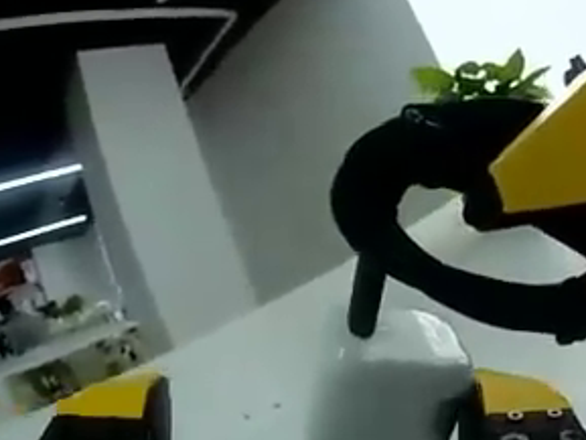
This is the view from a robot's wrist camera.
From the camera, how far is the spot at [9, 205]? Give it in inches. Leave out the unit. 170.7
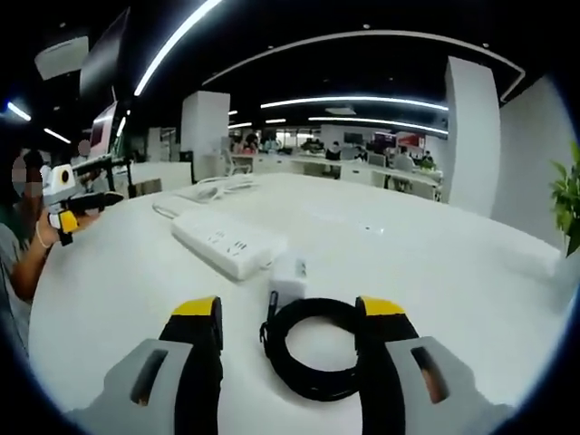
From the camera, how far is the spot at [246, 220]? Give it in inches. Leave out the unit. 15.5
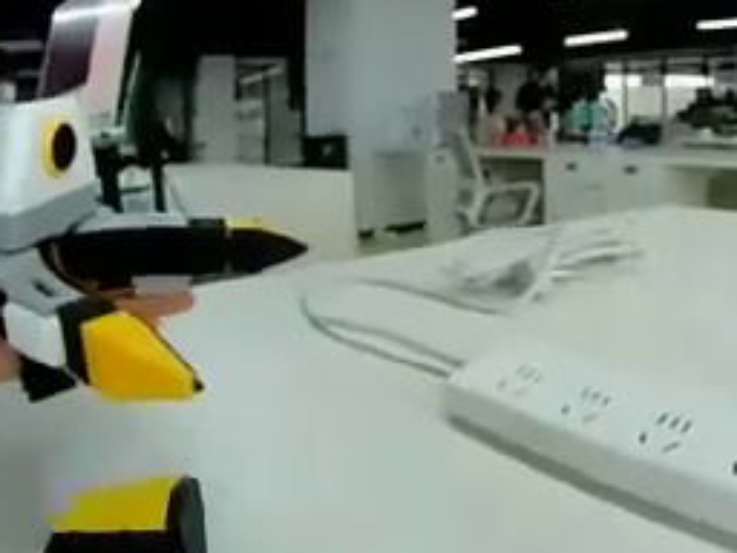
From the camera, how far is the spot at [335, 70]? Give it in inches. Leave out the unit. 186.7
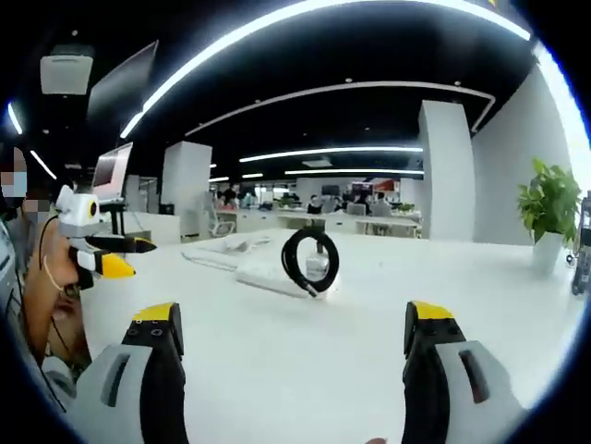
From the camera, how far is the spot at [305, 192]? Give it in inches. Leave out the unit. 207.5
